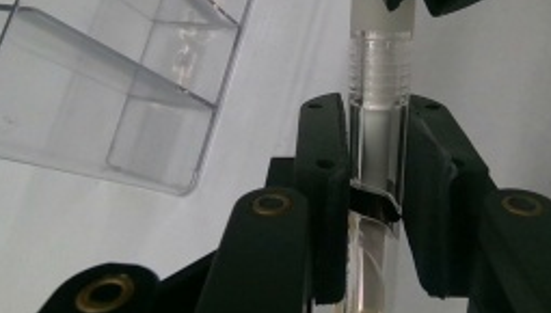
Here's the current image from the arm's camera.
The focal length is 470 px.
What depth does the camera see pixel (x=197, y=201) at (metres)? Answer in a sentence.
The distance between the lens and pixel (x=197, y=201) is 0.221 m.

Measure pixel (x=426, y=29) to pixel (x=545, y=245), straight line. Measure in metres. Answer in a sentence.
The 3D distance between pixel (x=426, y=29) and pixel (x=545, y=245) comes to 0.145 m.

Work out how far pixel (x=320, y=63) is from the camera's viewpoint. Measure in metres. Answer in a sentence.
The camera's distance to pixel (x=320, y=63) comes out to 0.207 m.

In this picture, how far from the camera is pixel (x=476, y=102) (metres)? Answer in a sentence.
Pixel (x=476, y=102) lies at roughly 0.172 m from the camera.

From this vantage point, how far off is pixel (x=504, y=286) (metres)? Answer in a sentence.
By my estimate, pixel (x=504, y=286) is 0.061 m from the camera.

